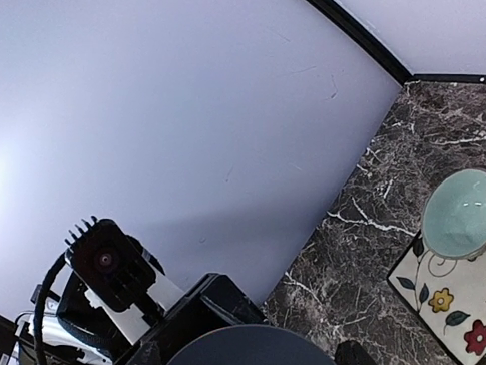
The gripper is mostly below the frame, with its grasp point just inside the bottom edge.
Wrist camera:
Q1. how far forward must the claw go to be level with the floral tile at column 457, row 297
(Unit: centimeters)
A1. 20.6

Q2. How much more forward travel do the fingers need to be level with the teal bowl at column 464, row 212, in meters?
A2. 0.271

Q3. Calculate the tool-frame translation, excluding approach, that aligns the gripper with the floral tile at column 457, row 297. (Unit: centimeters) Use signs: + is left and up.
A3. [-26.2, -19.7]

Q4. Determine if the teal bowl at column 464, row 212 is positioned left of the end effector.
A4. Nope

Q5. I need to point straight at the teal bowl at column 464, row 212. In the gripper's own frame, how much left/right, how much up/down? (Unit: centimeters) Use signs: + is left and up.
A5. [-27.7, -11.0]

